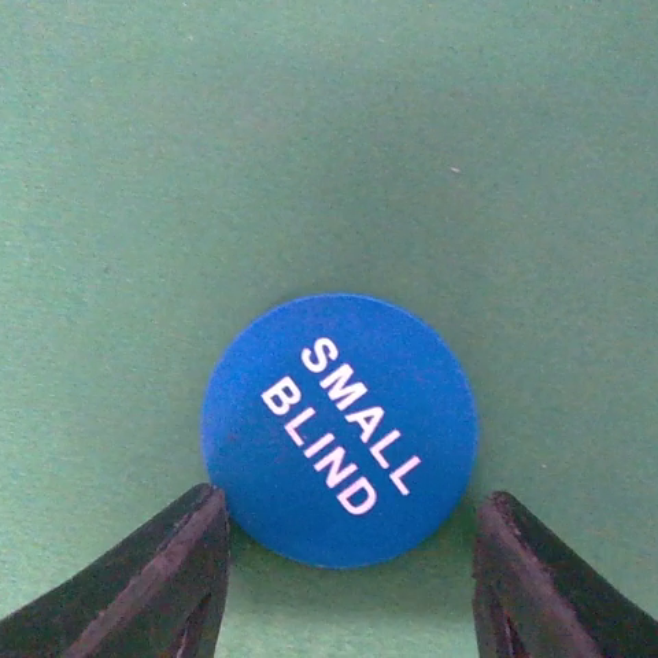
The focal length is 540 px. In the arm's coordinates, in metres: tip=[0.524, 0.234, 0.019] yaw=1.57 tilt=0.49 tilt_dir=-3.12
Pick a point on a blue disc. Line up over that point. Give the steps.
Blue disc: at (339, 429)
Where the gripper would land: (357, 518)
Gap right in the image ≈ -0.003 m
Gap up in the image ≈ 0.016 m
Image right, in the arm's axes = (cos(yaw), sin(yaw)) = (cos(1.57), sin(1.57)) = (0.001, 1.000)
Image up, in the arm's axes = (-sin(yaw), cos(yaw)) = (-1.000, 0.001)
Move = gap right * image right + gap up * image up = -0.003 * (0.001, 1.000) + 0.016 * (-1.000, 0.001) = (-0.016, -0.003) m
Target = tip + move = (0.524, 0.234) + (-0.016, -0.003) = (0.508, 0.231) m
Length of the move = sqrt((-0.016)^2 + (-0.003)^2) = 0.016 m
Lined up already (within 0.02 m)? 0.016 < 0.02, so yes
